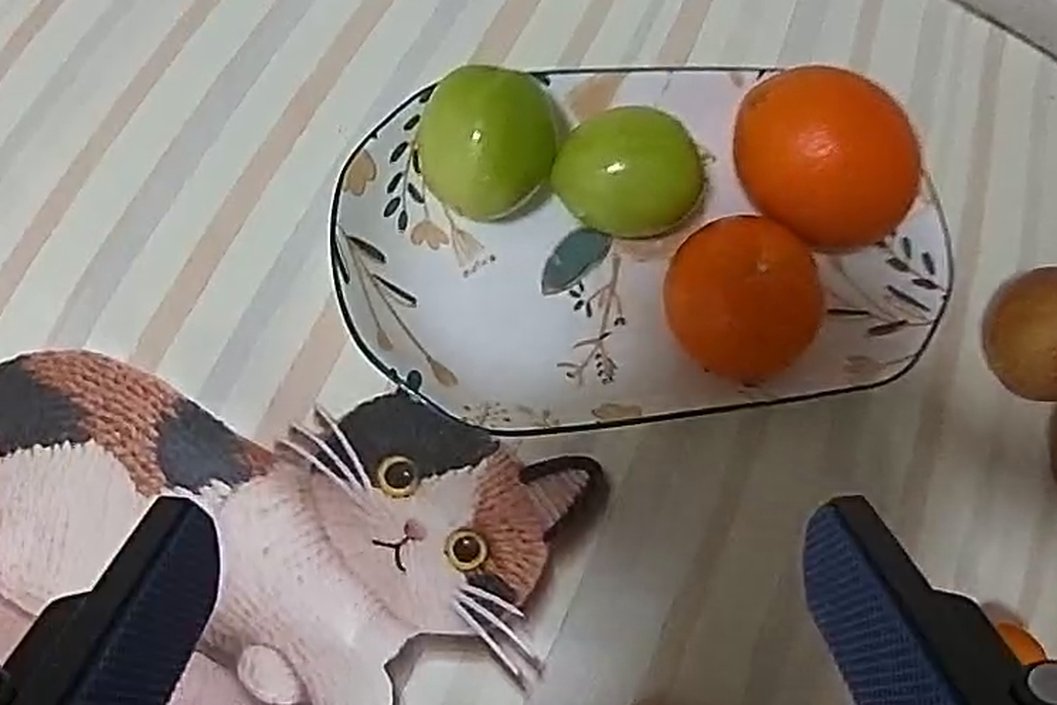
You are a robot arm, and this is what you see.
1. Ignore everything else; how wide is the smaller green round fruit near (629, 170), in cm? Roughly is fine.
6
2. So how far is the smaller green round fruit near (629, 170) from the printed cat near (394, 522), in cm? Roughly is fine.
17
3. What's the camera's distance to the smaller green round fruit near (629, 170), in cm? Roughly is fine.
34
